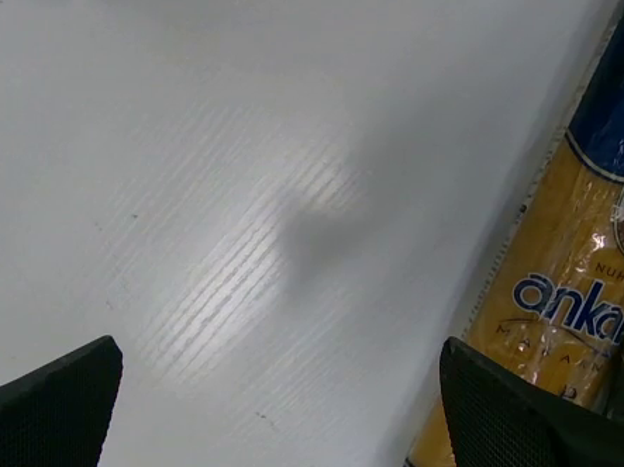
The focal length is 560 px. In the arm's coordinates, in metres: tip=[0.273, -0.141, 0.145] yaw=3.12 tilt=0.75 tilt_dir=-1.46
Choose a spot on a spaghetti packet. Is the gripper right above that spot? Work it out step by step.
Spaghetti packet: at (554, 320)
Spot straight below the gripper: (320, 281)
Gap right in the picture ≈ 0.104 m
Gap up in the picture ≈ -0.011 m
Picture right, in the arm's axes = (cos(yaw), sin(yaw)) = (cos(3.12), sin(3.12)) = (-1.000, 0.022)
Picture up, in the arm's axes = (-sin(yaw), cos(yaw)) = (-0.022, -1.000)
Move = gap right × picture right + gap up × picture up = 0.104 × (-1.000, 0.022) + (-0.011) × (-0.022, -1.000) = (-0.104, 0.013) m
Target = tip + move = (0.273, -0.141) + (-0.104, 0.013) = (0.169, -0.128) m
Distance to move = √((-0.104)² + 0.013²) = 0.105 m
Lined up (within 0.02 m)? 0.105 ≥ 0.02, so no
